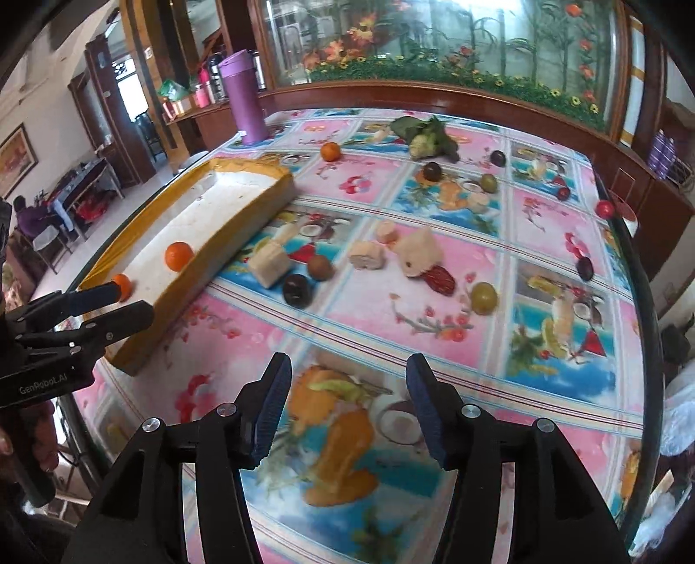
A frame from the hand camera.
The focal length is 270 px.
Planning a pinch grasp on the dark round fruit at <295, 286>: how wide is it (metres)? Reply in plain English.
Side to side, the width of the dark round fruit at <295, 286> is about 0.023 metres.
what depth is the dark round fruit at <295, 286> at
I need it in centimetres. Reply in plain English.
The dark round fruit at <295, 286> appears at a camera distance of 20.7 centimetres.
